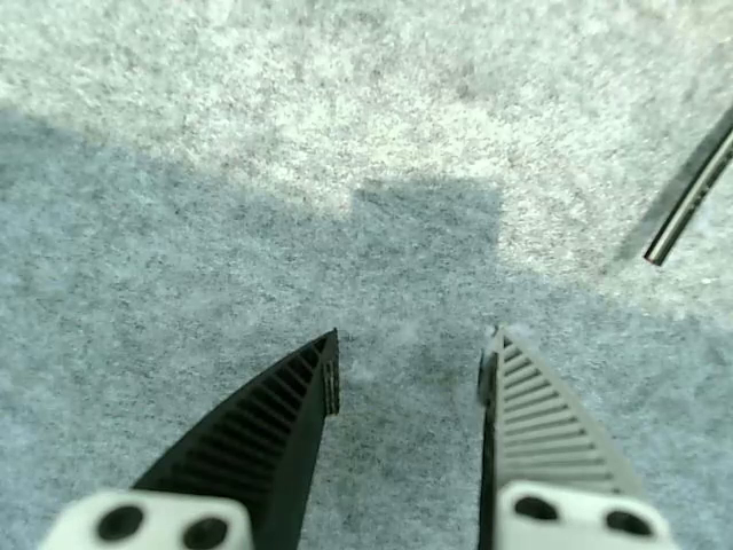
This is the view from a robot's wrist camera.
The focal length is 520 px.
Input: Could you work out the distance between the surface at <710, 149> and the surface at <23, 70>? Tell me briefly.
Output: My estimate is 0.161 m.
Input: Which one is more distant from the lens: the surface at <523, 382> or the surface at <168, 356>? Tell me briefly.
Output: The surface at <168, 356>, it's more distant.
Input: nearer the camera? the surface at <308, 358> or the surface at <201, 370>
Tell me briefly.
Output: The surface at <308, 358>, I think.
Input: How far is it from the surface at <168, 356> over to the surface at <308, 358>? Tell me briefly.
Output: It's about 0.058 m.
